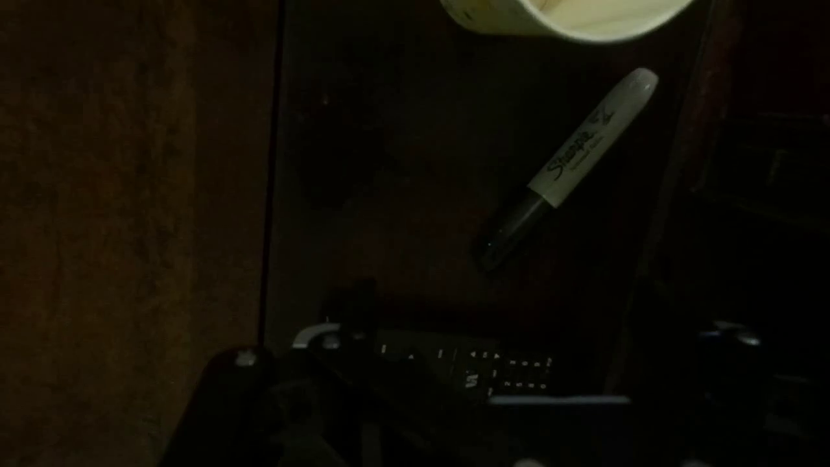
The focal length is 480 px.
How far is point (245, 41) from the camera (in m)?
0.230
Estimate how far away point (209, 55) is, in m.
0.231
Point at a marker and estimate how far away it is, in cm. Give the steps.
Pixel: (574, 159)
Endpoints: (481, 266), (651, 71)
Span in pixels = √((651 - 481)² + (266 - 71)²) = 259 px
Actual span ≈ 13.4 cm
Distance = focal length × actual span / span in pixels = 480 × 13.4 / 259 = 24.8 cm
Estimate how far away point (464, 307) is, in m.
0.284
